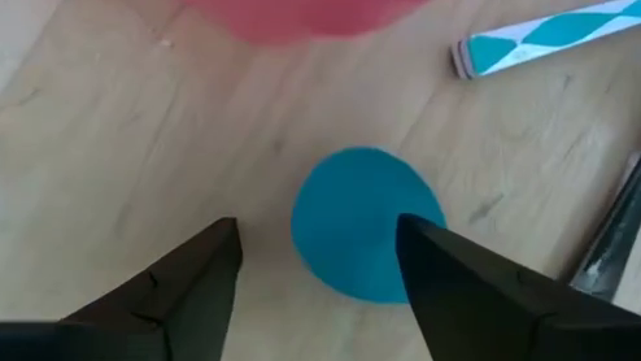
[request] How far away from the fingertips is the patterned handle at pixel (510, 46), in millimetres? Format: JSON
[reply] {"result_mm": 71}
